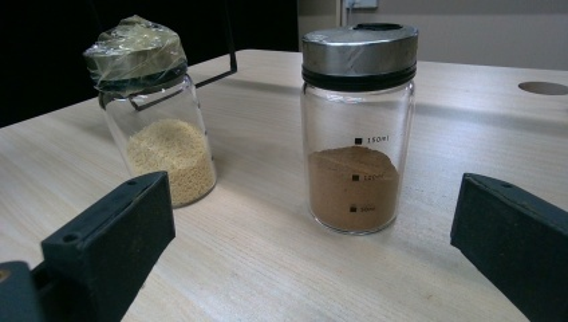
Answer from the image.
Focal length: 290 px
Let's figure out how wide the salt jar near (137,61) is. Measure in cm. Roughly is fine. Use a full sentence.
Answer: From the image, the width of the salt jar near (137,61) is estimated at 6 centimetres.
Which is the closer of the two, the silver lid near (366,50) or the salt jar near (137,61)? Use a full sentence.
Answer: Of the silver lid near (366,50) and the salt jar near (137,61), the camera is closer to the silver lid.
Give me a length estimate for the salt jar near (137,61). Measure in cm. Roughly is fine. Use a full sentence.
Answer: Measured end to end, the salt jar near (137,61) is approximately 12 centimetres.
